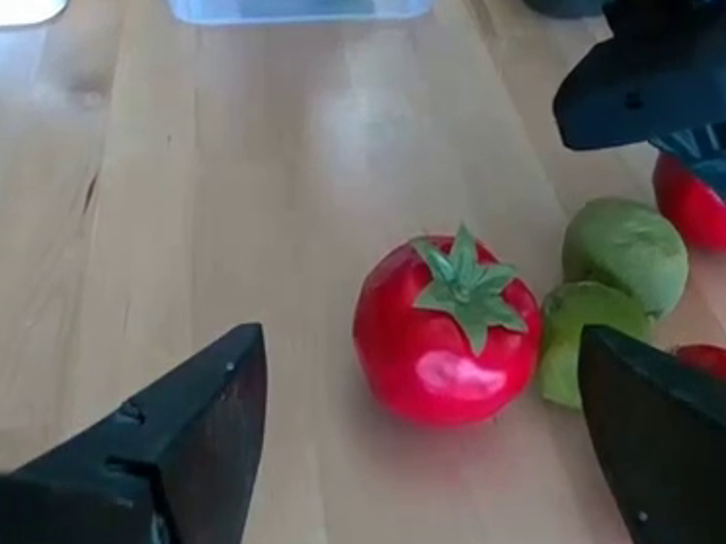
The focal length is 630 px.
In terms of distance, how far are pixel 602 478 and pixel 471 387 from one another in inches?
2.89

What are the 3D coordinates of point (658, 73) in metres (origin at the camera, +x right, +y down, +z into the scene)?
(0.092, -0.062, 0.196)

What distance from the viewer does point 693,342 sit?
28.1 centimetres

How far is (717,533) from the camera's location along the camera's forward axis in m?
0.074

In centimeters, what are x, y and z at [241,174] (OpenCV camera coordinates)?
(-6.3, -5.1, 33.1)

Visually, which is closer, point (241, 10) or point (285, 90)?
point (285, 90)

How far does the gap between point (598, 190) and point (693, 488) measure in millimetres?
282

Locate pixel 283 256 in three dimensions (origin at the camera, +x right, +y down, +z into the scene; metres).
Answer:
(-0.037, -0.007, 0.299)

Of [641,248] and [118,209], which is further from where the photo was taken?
[118,209]

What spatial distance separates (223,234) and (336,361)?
0.286 feet

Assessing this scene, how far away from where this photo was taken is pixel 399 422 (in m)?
0.251

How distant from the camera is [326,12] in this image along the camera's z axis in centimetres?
42.0

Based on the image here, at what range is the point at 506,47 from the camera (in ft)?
1.370

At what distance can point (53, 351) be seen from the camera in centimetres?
26.2

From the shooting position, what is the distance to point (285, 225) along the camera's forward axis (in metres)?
0.312

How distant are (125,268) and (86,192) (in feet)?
0.183

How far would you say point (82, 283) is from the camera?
284 mm

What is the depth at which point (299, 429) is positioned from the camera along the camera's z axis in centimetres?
24.7

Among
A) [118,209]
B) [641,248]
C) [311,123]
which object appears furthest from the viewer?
[311,123]

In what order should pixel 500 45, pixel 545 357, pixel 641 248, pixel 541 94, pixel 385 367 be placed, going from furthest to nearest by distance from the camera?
pixel 500 45, pixel 541 94, pixel 641 248, pixel 545 357, pixel 385 367

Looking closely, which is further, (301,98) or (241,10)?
(241,10)

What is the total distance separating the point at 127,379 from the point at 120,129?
157 mm

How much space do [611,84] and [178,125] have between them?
236mm
